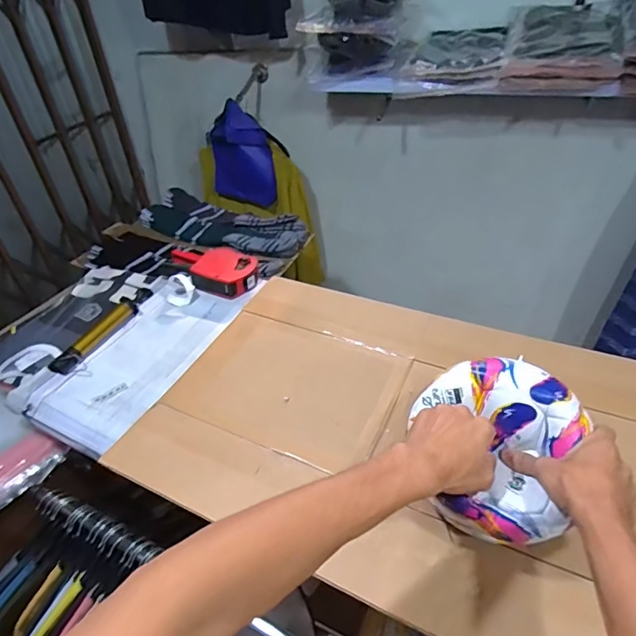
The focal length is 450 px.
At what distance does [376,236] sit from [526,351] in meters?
1.29

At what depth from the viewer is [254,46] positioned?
69.03 inches

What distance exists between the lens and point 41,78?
1.88 m

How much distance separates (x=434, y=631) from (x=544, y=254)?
5.254ft

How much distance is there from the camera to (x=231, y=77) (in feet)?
6.12

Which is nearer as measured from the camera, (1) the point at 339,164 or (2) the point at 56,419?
(2) the point at 56,419

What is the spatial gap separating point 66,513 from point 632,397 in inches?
36.75

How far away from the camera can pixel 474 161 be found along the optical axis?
1.73 meters

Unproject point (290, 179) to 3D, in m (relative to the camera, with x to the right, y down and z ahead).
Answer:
(-0.100, -0.504, 1.652)

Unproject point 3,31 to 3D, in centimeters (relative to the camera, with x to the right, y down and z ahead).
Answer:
(-118.3, -107.5, 170.6)

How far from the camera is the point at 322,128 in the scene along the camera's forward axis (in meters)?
1.79

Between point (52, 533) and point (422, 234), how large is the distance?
64.28 inches

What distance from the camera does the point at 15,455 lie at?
77.7 cm

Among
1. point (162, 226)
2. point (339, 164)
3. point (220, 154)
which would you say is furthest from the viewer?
point (339, 164)

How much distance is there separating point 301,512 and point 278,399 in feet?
1.33

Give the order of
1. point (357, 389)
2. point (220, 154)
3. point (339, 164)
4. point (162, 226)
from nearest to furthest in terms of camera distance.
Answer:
point (357, 389)
point (162, 226)
point (220, 154)
point (339, 164)

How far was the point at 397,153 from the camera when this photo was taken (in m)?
1.75

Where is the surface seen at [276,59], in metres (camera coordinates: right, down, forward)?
(-0.158, -0.988, 1.736)

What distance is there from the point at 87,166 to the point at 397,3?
5.152 ft

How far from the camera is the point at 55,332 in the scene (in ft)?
3.35

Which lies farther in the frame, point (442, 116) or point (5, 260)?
point (5, 260)

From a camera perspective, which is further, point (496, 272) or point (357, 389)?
point (496, 272)

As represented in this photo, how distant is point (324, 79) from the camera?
4.755 feet
